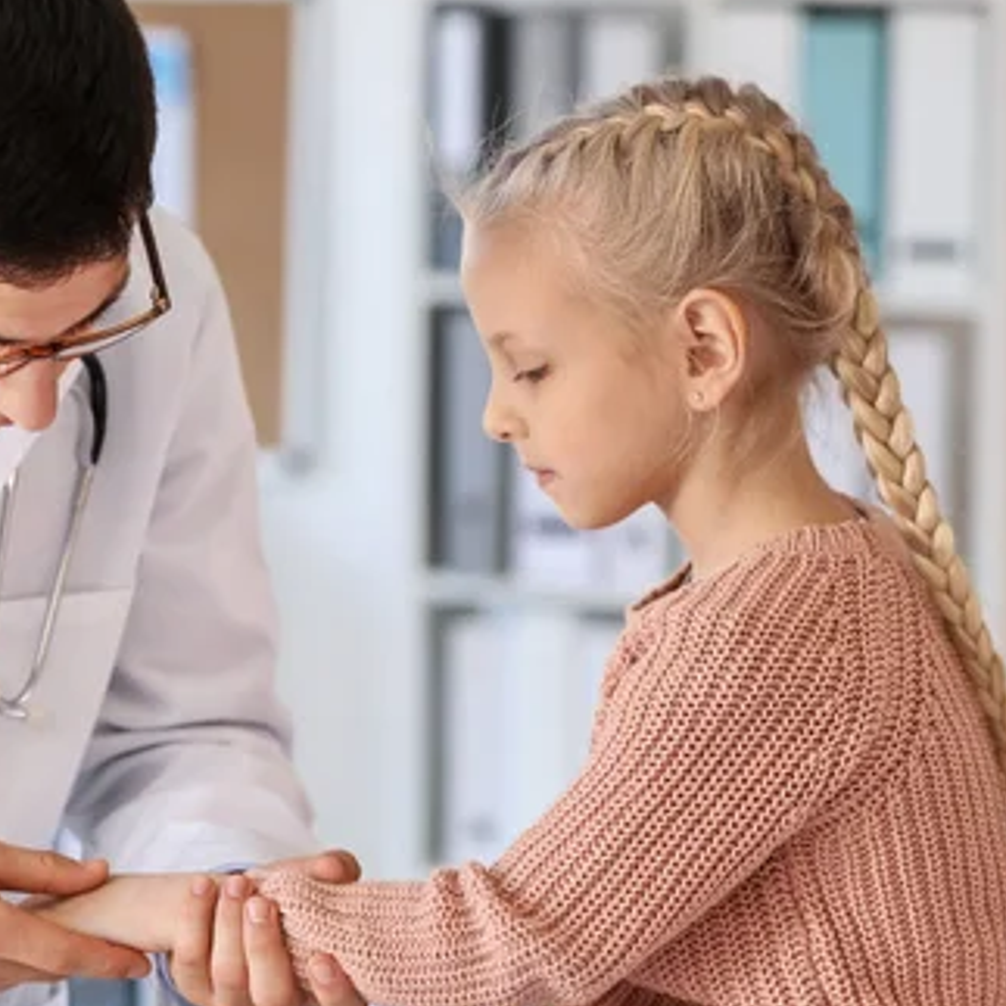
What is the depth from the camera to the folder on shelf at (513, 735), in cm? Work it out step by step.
Edges: (491, 611), (491, 859)
Physical span across the line of sight ≈ 36.1 cm
Span in pixels = 859 - 611 = 248 px
Focal length ≈ 2410 px
Depth = focal length × physical span / span in pixels = 2410 × 36.1 / 248 = 350.8 cm
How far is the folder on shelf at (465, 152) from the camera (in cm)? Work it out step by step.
Edges: (465, 4), (455, 270)
Physical span across the line of sight ≈ 37.2 cm
Span in pixels = √((465 - 455)² + (270 - 4)²) = 266 px
Depth = focal length × physical span / span in pixels = 2410 × 37.2 / 266 = 337.0 cm
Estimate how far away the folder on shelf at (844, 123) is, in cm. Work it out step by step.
Edges: (876, 9), (876, 270)
Physical span across the line of sight ≈ 35.8 cm
Span in pixels = 270 - 9 = 261 px
Depth = focal length × physical span / span in pixels = 2410 × 35.8 / 261 = 330.6 cm
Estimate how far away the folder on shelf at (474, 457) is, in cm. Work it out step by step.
Edges: (465, 311), (465, 572)
Physical span across the line of sight ≈ 37.2 cm
Span in pixels = 572 - 311 = 261 px
Depth = focal length × physical span / span in pixels = 2410 × 37.2 / 261 = 343.5 cm
